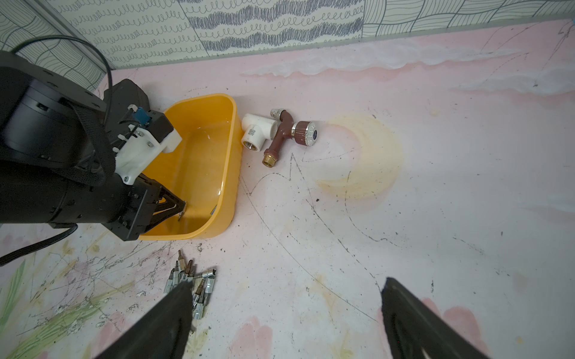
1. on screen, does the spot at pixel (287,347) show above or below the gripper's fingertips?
below
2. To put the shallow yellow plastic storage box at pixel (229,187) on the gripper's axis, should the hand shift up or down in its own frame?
down
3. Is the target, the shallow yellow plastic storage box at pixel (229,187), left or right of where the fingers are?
left
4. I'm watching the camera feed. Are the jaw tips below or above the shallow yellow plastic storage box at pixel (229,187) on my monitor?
below
